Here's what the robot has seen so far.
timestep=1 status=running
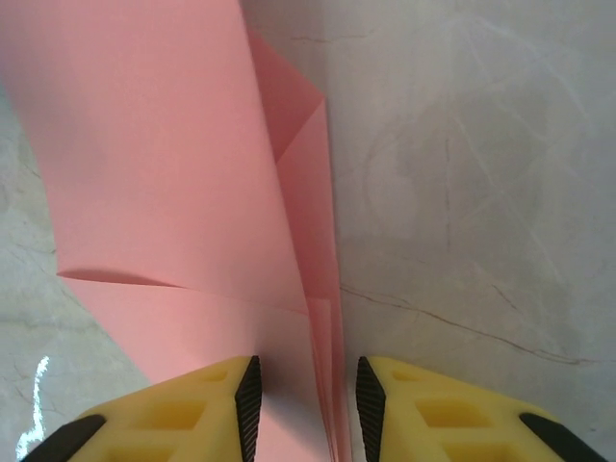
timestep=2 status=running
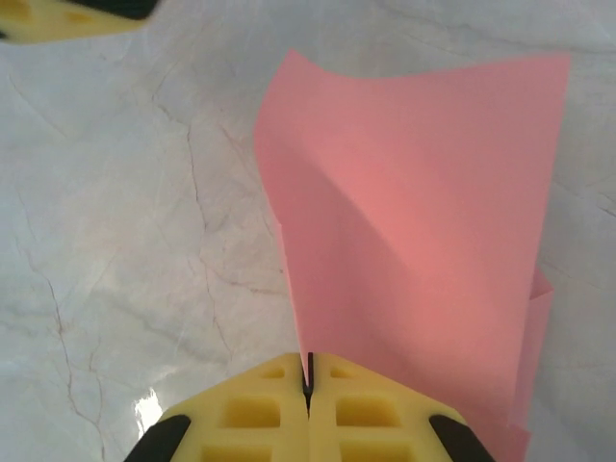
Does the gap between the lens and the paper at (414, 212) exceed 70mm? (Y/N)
Y.
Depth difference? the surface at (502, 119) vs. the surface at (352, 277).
The surface at (502, 119) is 21mm farther back.
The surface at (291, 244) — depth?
Looks like 138mm.
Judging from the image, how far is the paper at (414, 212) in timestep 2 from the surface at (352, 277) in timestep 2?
Close to 30mm.
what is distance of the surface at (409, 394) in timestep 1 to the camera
Looks like 69mm.
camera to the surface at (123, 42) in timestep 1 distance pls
Estimated at 96mm.
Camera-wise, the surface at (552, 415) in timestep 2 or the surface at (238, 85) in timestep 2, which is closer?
The surface at (552, 415) in timestep 2.
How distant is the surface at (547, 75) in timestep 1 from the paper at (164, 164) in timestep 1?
roughly 89mm
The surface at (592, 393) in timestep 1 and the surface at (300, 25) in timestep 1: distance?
Straight line: 98mm.
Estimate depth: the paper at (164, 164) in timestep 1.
Somewhere near 101mm.
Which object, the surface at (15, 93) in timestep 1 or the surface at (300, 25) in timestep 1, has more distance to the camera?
The farther one is the surface at (15, 93) in timestep 1.
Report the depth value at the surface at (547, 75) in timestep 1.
Close to 69mm.
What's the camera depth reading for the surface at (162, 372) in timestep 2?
Close to 128mm.
